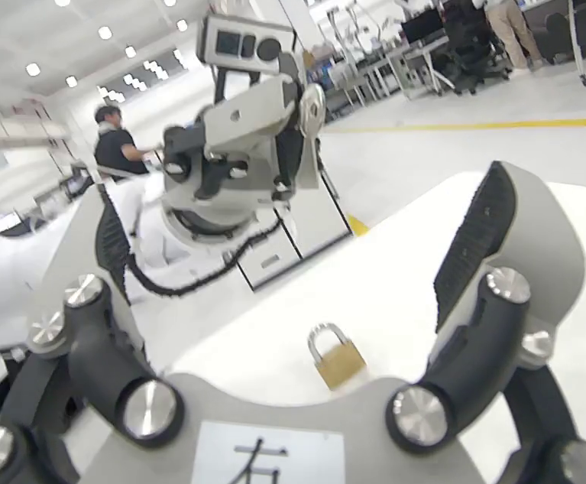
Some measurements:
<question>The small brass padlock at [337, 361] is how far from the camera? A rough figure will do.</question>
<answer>16 inches</answer>
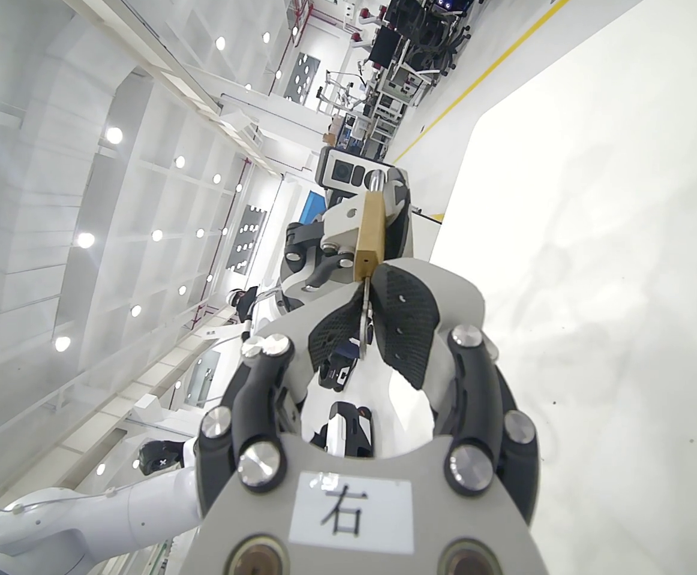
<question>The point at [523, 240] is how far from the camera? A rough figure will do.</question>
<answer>13 inches</answer>
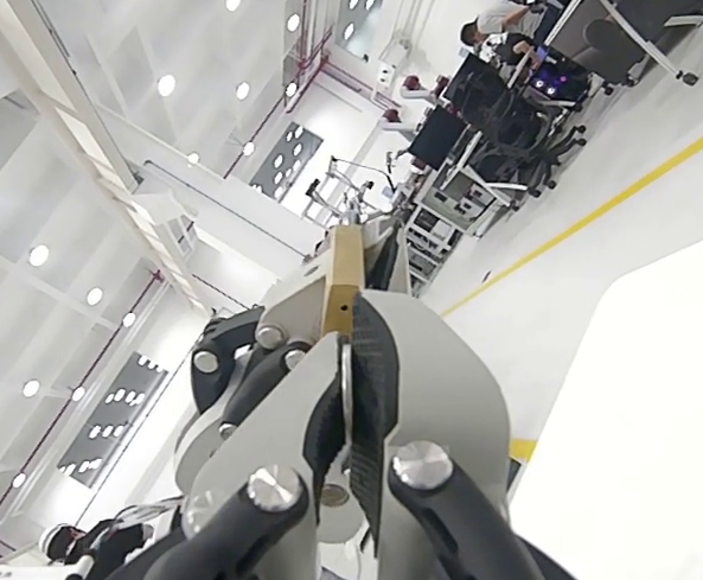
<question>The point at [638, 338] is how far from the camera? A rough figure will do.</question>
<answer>20 inches</answer>
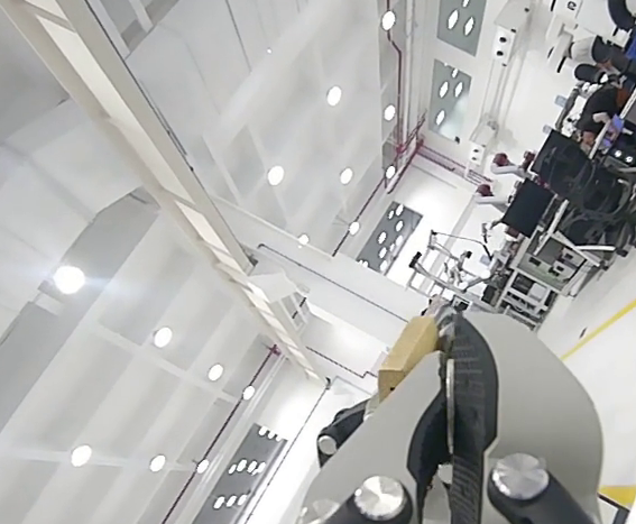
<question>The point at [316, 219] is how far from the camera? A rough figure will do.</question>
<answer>276 inches</answer>
